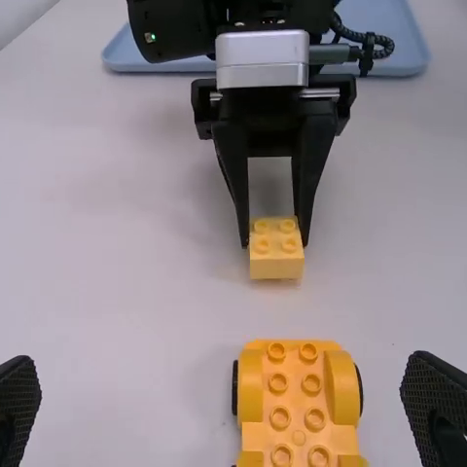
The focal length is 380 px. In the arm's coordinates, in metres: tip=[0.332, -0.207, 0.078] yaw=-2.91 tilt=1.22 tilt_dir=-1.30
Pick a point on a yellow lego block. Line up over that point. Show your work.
Yellow lego block: at (276, 252)
Spot straight below the gripper: (247, 464)
Gap right in the image ≈ 0.024 m
Gap up in the image ≈ 0.111 m
Image right, in the arm's axes = (cos(yaw), sin(yaw)) = (cos(-2.91), sin(-2.91)) = (-0.973, -0.230)
Image up, in the arm's axes = (-sin(yaw), cos(yaw)) = (0.230, -0.973)
Move = gap right * image right + gap up * image up = 0.024 * (-0.973, -0.230) + 0.111 * (0.230, -0.973) = (0.002, -0.114) m
Goal = tip + move = (0.332, -0.207) + (0.002, -0.114) = (0.334, -0.321) m
Distance to move = sqrt(0.002^2 + (-0.114)^2) = 0.114 m
Lined up before the move (within 0.02 m)? 0.114 >= 0.02, so no
